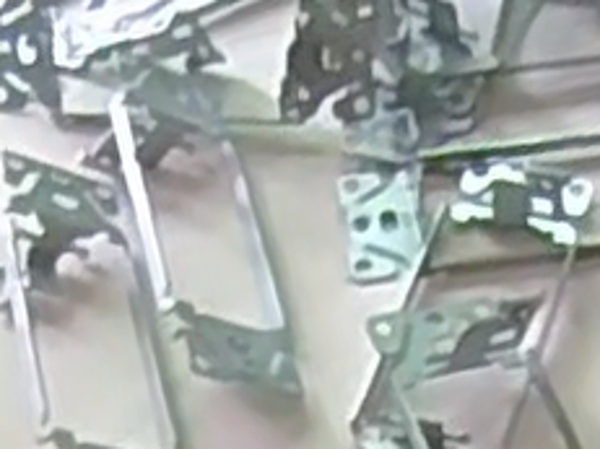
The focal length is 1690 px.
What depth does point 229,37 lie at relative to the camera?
0.467 meters

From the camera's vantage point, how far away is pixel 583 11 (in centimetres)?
47.2

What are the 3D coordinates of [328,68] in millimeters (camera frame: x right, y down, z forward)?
(8, -41, 444)

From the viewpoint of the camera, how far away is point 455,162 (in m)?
0.435

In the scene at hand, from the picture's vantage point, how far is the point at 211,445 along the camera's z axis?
0.388 metres

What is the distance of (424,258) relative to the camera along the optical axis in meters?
0.415

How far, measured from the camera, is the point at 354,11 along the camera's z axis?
1.455 feet

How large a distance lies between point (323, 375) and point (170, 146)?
83 mm

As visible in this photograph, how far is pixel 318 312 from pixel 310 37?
3.05 inches

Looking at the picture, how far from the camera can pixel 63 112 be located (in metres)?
0.461

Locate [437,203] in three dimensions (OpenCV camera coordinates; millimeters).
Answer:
(35, -5, 426)

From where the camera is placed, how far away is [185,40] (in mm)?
462

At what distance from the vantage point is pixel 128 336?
40.9 centimetres

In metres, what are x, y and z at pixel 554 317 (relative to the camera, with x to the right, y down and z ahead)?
(0.061, 0.022, 0.402)
